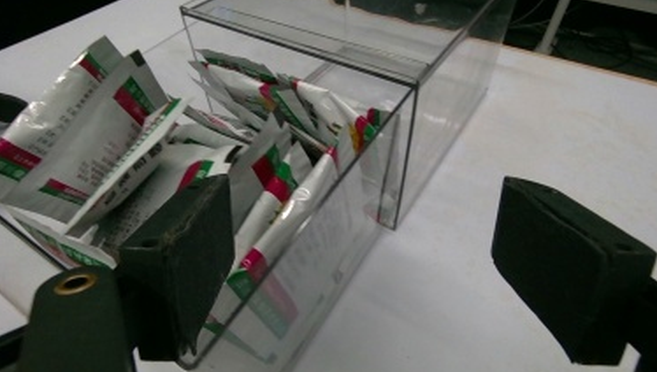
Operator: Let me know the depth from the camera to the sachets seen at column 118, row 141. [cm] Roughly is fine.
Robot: I'd estimate 19 centimeters.
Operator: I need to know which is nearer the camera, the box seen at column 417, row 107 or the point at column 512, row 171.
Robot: Closer: the box seen at column 417, row 107
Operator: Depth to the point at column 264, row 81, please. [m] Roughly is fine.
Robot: Depth: 0.21 meters.
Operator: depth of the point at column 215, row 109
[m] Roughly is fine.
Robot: Around 0.25 meters.
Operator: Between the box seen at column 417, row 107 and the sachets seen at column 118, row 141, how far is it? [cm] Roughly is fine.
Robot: Around 15 centimeters.
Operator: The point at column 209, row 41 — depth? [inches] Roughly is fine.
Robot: 9 inches, roughly.
